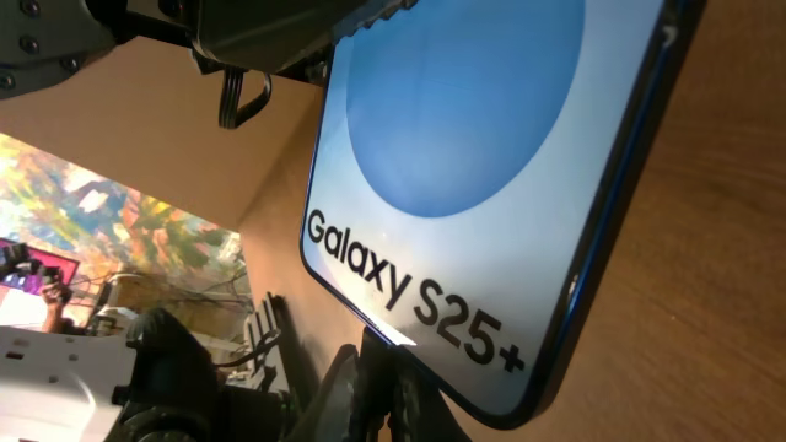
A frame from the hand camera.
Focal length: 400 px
Prompt: How far to the side of the end effector does the phone at (498, 96) lie?
Response: Right: 0.7 inches.

Prompt: how much up/down does the arm need to go, in the gripper's frame, to face the phone at (498, 96) straight on
Response: Up: 2.5 inches.

